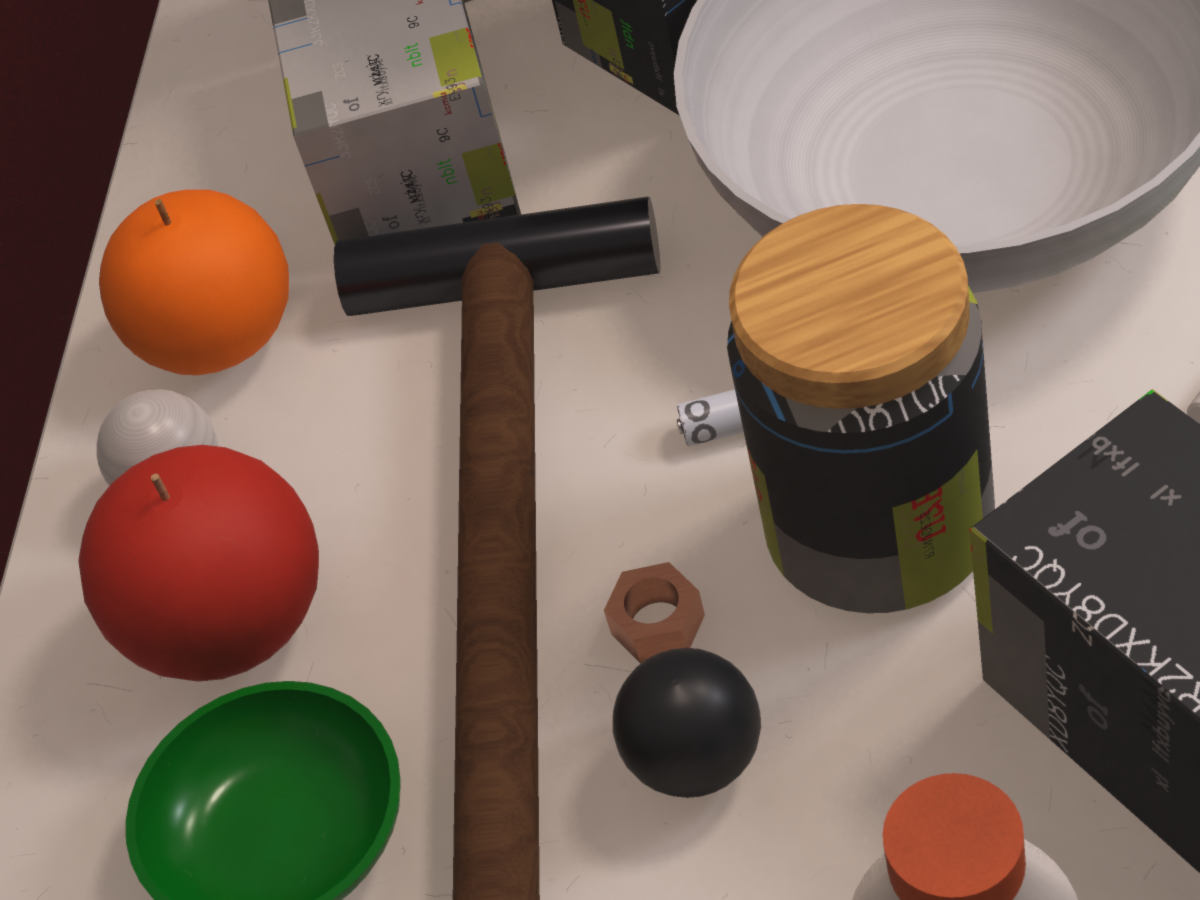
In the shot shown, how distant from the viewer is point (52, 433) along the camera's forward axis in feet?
2.71

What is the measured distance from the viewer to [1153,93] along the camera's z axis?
0.81 metres

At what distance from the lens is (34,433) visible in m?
1.77

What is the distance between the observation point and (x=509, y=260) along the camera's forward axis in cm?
80.5

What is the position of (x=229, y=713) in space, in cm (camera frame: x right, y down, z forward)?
(-11.2, 8.0, 71.7)

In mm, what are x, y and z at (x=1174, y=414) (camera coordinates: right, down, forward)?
(157, -10, 650)

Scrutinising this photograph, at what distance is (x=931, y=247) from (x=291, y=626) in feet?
0.74

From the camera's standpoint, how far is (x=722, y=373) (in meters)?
0.79

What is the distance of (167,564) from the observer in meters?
0.70

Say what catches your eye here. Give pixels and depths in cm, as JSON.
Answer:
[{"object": "nut", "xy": [646, 593], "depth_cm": 73.1}, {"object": "ball", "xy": [686, 722], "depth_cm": 66.1}]

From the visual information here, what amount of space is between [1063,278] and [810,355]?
0.598ft

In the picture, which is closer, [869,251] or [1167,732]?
[1167,732]

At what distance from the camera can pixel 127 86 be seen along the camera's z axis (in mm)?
2000

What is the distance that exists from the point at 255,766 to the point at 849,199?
0.930 feet

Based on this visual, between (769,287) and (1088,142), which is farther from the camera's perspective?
(1088,142)

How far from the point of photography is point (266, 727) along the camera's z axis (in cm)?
72.0

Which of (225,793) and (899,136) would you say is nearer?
(225,793)

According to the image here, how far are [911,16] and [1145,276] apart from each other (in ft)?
0.46
